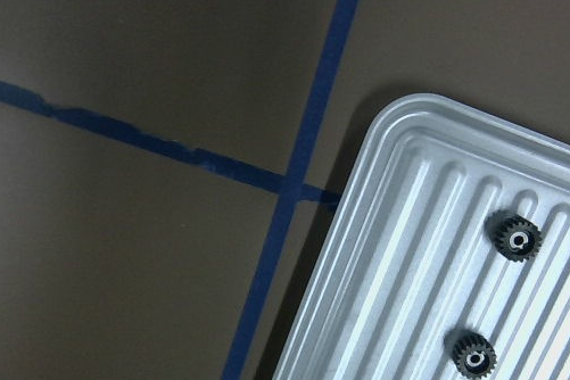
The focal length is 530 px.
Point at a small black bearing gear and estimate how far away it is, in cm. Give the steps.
Position in the image: (473, 354)
Opposite edges: (464, 335), (483, 375)
Size in pixels = √((483 - 464)² + (375 - 335)²) = 44 px
Real size ≈ 2.3 cm
Depth = focal length × real size / size in pixels = 530 × 2.3 / 44 = 27.7 cm
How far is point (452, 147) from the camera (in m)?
0.264
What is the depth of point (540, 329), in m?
0.284
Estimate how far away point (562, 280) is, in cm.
27.8
